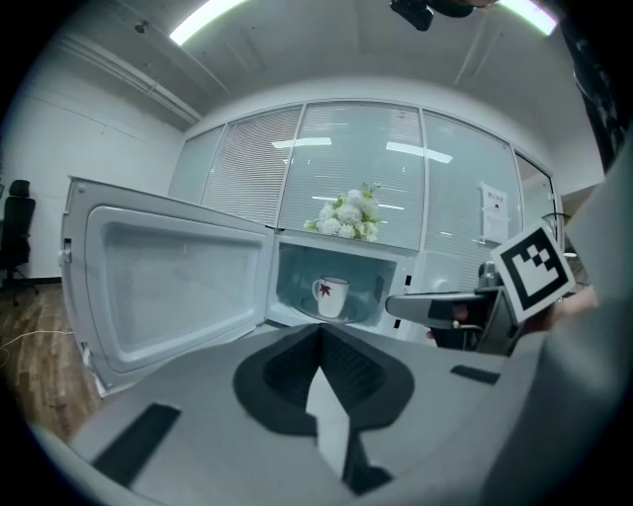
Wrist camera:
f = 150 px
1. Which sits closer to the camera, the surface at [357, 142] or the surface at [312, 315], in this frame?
surface at [312, 315]
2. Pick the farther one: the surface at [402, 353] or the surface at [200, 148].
surface at [200, 148]
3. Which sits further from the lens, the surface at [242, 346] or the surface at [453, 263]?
surface at [453, 263]
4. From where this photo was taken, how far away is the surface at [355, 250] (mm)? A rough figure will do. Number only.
320
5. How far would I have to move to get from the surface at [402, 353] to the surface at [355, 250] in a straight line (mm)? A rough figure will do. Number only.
265
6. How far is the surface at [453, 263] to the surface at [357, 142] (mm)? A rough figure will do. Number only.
1174
